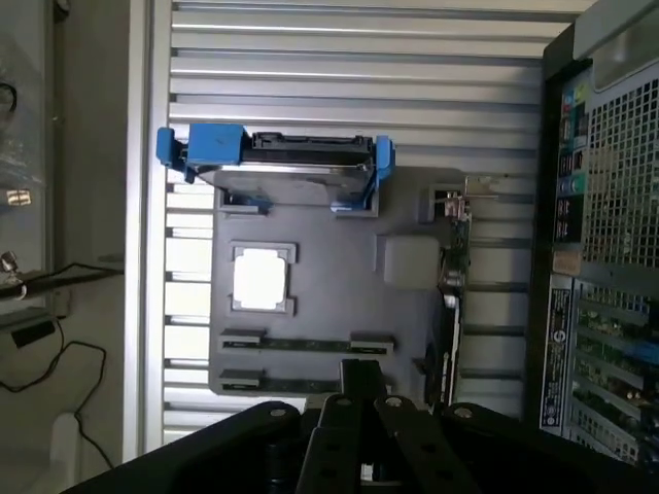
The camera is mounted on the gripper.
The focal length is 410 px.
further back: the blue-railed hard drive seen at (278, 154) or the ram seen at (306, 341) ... the ram
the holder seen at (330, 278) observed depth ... 35.3 centimeters
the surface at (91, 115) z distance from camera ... 118.0 centimeters
